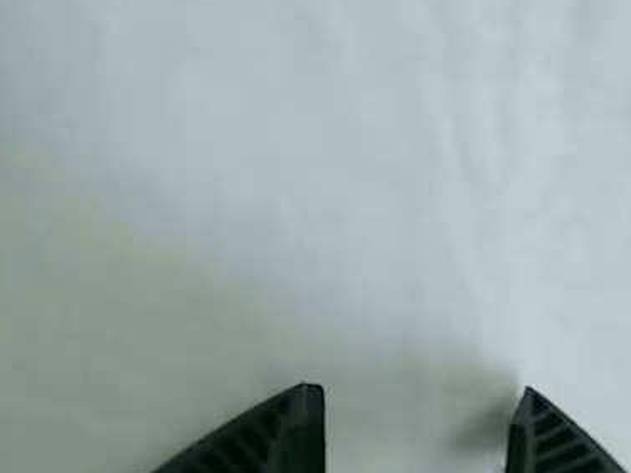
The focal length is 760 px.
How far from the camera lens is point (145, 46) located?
12.2 centimetres

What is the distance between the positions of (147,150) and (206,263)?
2.0 centimetres

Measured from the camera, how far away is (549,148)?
123 millimetres

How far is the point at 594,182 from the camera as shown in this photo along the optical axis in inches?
4.86

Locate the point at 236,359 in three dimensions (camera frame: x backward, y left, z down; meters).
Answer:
(-0.124, 0.013, 0.020)

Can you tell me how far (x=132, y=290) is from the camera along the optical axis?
0.12 meters

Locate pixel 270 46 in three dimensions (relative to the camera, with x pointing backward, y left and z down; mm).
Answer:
(-122, 7, -29)

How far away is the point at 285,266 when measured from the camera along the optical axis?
0.12 meters

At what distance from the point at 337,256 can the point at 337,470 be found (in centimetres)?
3.6

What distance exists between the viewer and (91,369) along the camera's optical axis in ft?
0.41

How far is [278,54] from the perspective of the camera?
12.2cm

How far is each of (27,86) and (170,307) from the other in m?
0.04

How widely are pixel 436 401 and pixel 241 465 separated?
36 millimetres

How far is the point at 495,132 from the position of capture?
0.12 m

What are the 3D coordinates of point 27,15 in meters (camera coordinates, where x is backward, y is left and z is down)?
(-0.121, 0.043, -0.033)

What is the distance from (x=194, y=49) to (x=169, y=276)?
0.116 ft

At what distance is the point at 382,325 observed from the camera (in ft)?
0.41

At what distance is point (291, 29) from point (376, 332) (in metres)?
0.05
